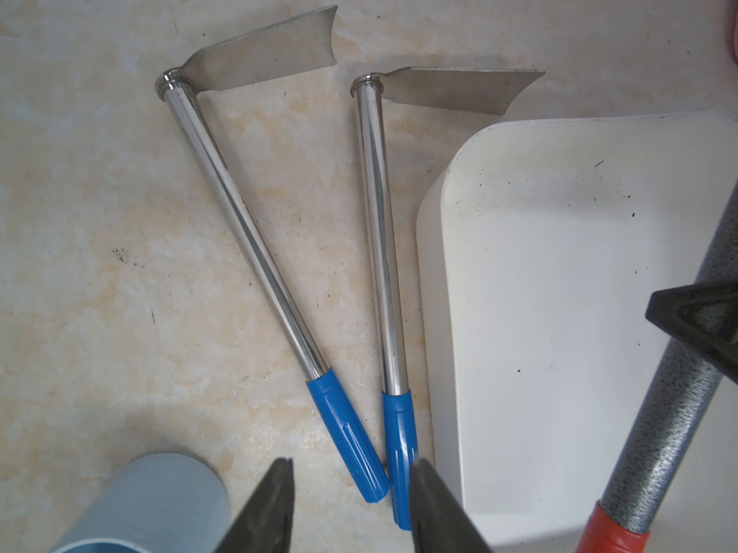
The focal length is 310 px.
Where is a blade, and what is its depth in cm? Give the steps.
Pixel: (287, 49)
Endpoints: (189, 78), (330, 35)
Size in pixels = sqrt((330 - 189)^2 + (78 - 35)^2) = 147 px
Actual size ≈ 11.0 cm
Depth = focal length * actual size / size in pixels = 310 * 11.0 / 147 = 23.2 cm
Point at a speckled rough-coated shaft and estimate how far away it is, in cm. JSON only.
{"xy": [684, 385], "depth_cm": 14.8}
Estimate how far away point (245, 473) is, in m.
0.265
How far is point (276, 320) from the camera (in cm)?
26.5
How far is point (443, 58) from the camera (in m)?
0.272
